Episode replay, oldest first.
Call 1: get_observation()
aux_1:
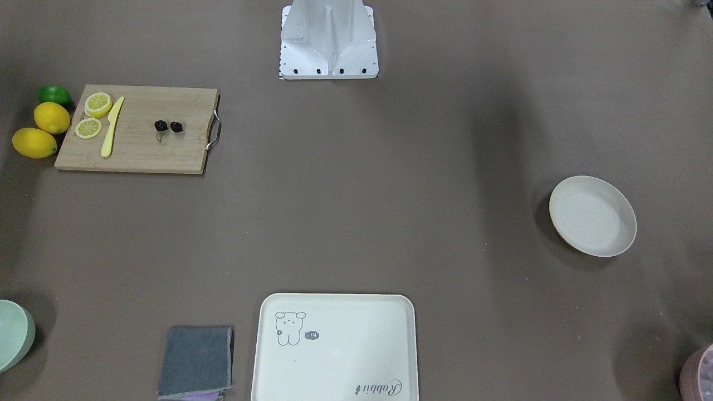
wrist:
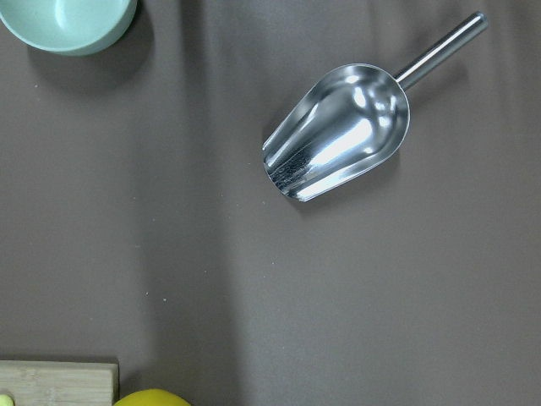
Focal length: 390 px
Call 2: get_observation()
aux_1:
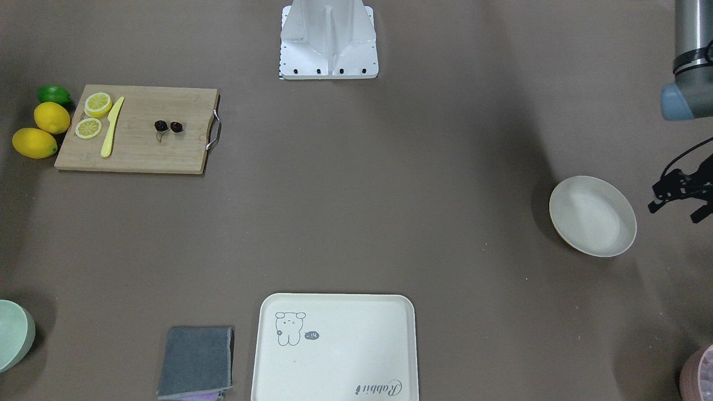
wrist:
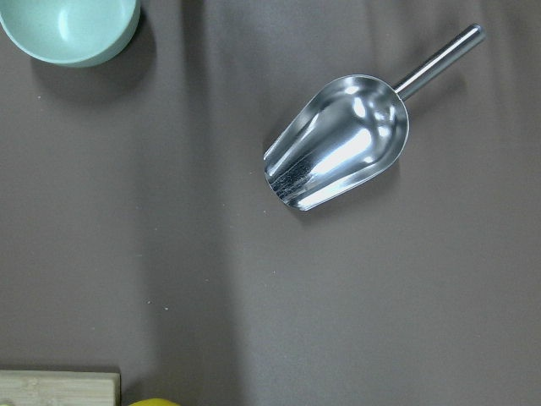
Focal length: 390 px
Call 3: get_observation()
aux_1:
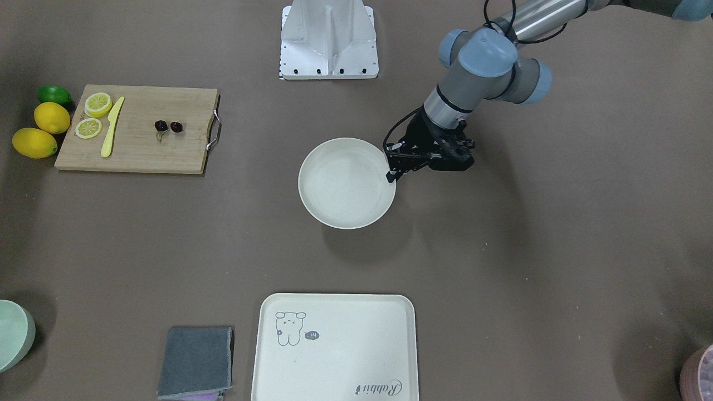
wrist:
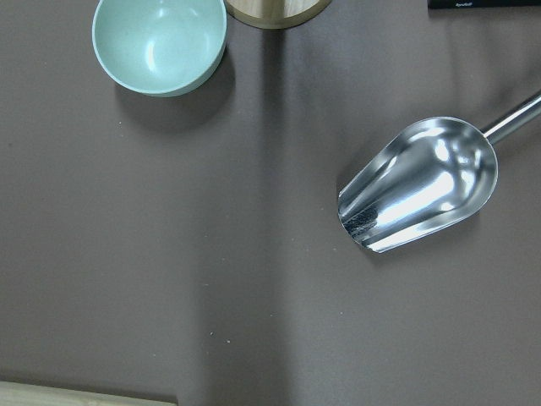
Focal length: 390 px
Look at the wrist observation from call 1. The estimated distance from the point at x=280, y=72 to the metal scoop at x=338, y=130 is 92 mm.
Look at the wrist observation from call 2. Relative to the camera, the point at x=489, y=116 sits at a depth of 405 mm.
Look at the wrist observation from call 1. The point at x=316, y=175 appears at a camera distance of 379 mm.
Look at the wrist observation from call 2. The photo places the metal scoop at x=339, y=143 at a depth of 379 mm.
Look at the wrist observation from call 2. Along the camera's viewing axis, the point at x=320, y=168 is 382 mm out.
